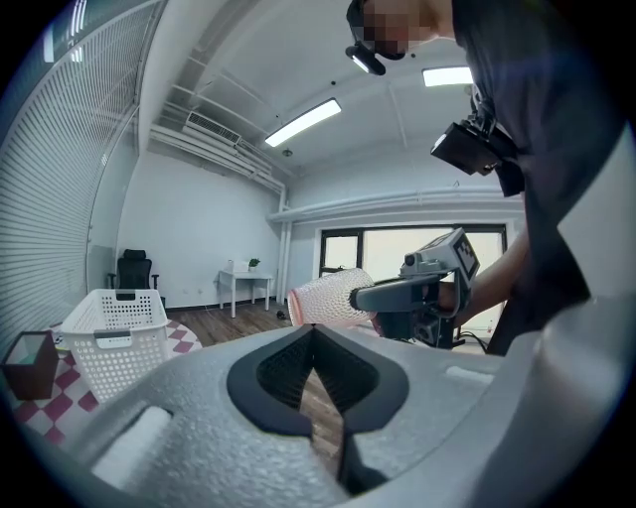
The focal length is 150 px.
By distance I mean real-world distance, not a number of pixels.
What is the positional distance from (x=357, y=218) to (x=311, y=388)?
2.83 meters

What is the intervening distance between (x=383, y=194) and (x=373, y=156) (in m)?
1.17

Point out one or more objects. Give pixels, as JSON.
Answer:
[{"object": "brown box", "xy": [29, 359]}]

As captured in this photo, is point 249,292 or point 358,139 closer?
point 358,139

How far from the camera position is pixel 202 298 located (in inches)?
93.13

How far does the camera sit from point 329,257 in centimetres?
345.4

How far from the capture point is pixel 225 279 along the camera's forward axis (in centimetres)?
253.4

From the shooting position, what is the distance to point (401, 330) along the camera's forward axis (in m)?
0.17

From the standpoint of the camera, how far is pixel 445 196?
1630 millimetres

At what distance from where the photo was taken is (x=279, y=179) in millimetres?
3552

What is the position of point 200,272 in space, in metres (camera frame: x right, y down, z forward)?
(-2.107, 0.371, 2.361)

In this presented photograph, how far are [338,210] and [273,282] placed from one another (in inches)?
92.64

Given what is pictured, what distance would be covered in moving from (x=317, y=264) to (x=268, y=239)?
1.37 metres

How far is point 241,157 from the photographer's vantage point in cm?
240.3

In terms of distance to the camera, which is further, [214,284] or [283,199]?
[283,199]

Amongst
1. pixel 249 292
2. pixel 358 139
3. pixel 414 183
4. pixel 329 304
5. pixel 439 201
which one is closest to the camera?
pixel 329 304

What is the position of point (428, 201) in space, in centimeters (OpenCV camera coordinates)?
(169.3, -75.2, 186.8)

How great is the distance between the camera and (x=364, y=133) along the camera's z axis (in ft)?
7.44
